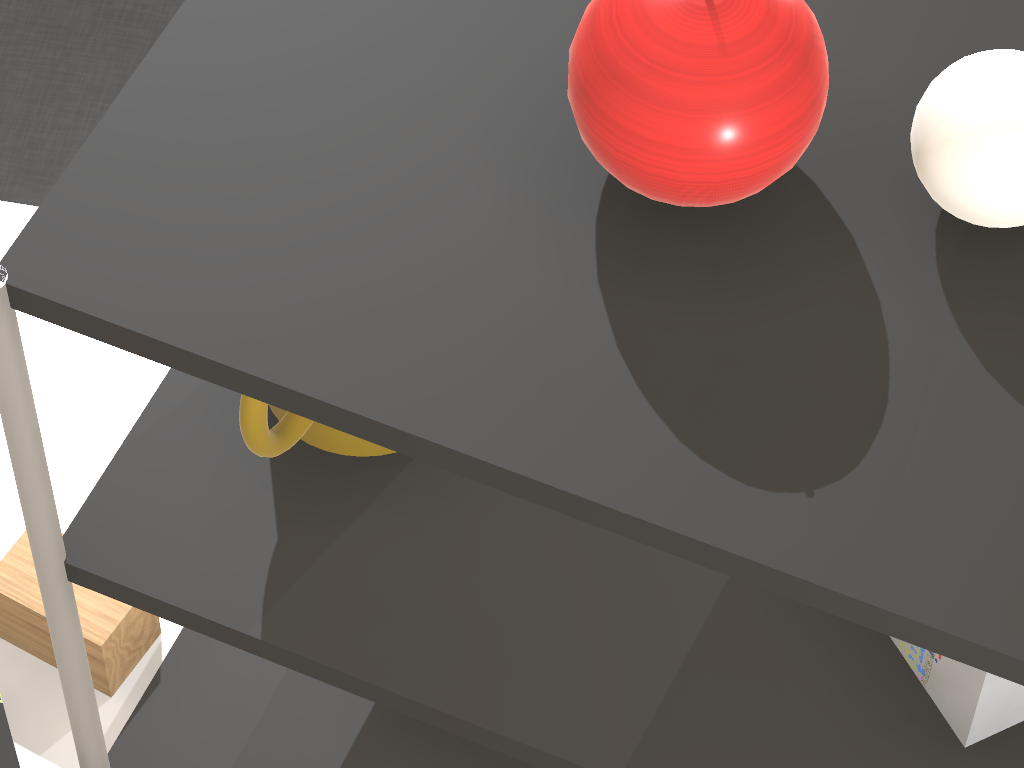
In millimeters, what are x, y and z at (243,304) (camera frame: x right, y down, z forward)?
(-85, -25, 894)

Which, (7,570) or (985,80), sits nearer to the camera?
(985,80)

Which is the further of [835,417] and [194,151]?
[194,151]

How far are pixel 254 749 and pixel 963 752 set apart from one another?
1.052 ft

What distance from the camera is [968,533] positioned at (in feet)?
2.778

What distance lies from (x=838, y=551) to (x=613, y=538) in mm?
205

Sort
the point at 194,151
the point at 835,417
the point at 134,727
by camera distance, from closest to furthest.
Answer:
the point at 835,417 → the point at 194,151 → the point at 134,727

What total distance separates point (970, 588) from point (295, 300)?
0.752ft

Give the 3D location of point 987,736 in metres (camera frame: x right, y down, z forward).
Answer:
(0.166, 0.123, 0.990)

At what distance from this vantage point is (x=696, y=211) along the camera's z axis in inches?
36.20

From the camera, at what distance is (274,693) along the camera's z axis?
3.887ft

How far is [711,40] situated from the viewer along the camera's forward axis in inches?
33.99

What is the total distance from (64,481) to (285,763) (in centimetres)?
18.2

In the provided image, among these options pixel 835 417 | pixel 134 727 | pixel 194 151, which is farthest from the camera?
pixel 134 727

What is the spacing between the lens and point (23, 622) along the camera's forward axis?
1188 millimetres

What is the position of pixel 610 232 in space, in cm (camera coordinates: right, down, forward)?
(3.2, -4.9, 91.4)

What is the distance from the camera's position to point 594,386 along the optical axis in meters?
0.877

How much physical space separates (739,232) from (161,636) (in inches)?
16.00

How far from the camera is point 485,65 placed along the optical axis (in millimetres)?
956

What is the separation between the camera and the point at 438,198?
3.022 feet

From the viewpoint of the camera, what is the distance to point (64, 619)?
3.461ft

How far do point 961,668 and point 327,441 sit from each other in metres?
0.251
